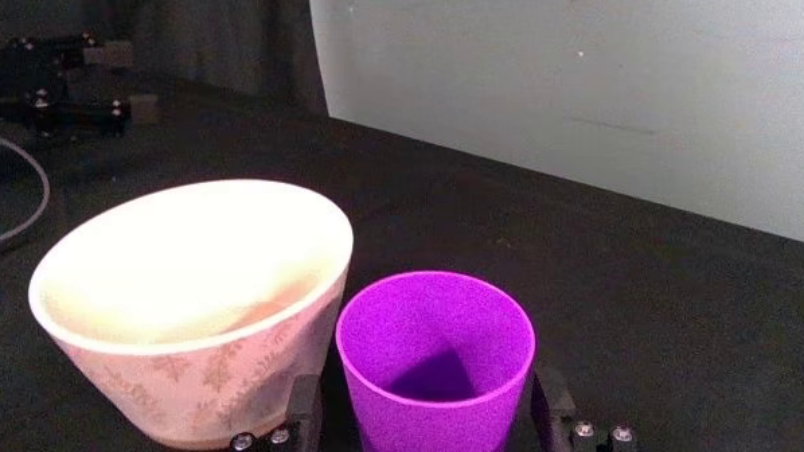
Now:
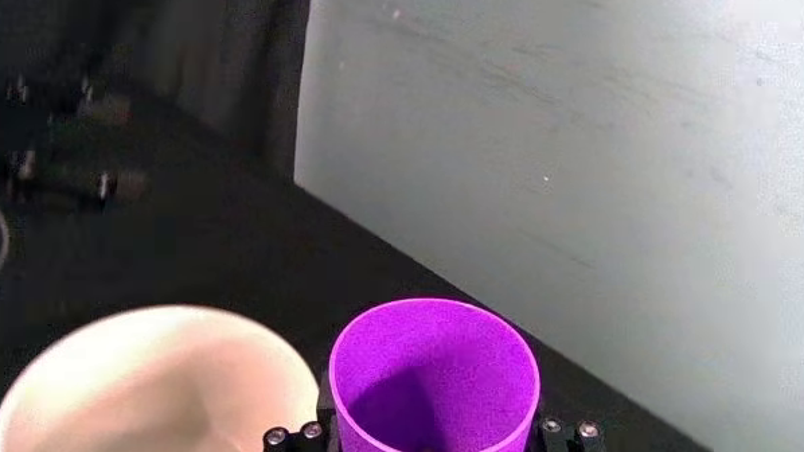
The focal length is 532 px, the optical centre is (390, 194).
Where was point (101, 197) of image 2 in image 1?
[116, 116]
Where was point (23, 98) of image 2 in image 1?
[27, 49]
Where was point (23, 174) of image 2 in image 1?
[39, 108]
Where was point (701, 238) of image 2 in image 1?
[766, 61]
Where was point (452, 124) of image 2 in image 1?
[471, 30]
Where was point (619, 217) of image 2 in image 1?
[669, 68]
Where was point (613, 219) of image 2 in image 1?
[664, 73]
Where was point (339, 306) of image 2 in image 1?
[382, 197]
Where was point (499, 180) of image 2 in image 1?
[534, 72]
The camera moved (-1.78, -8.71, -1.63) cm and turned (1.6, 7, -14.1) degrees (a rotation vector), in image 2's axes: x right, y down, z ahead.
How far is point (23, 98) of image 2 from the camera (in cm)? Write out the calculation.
Match in image 1: (27, 49)
Lens distortion: small
Without the rotation = (27, 49) rotated by (-1.6, -7, 14.1) degrees = (-22, -47)
Shift in y = -47 - 98 = -145 px
Pixels from centre = -47 - 194 = -241 px
Depth = (focal length × move down - pixels from centre × move ahead) / shift = (532 × (-8.71) - (-241) × (-1.63)) / (-145) = (-4633.72 - 392.83) / (-145) = -5026.55 / (-145) = 34.7 cm
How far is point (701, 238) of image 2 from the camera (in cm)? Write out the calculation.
Match in image 1: (766, 61)
Lens distortion: small
Without the rotation = (766, 61) rotated by (-1.6, -7, 14.1) degrees = (692, 166)
Shift in y = 166 - 238 = -72 px
Pixels from centre = 166 - 194 = -28 px
Depth = (focal length × move down - pixels from centre × move ahead) / shift = (532 × (-8.71) - (-28) × (-1.63)) / (-72) = (-4633.72 - 45.64) / (-72) = -4679.36 / (-72) = 65.0 cm
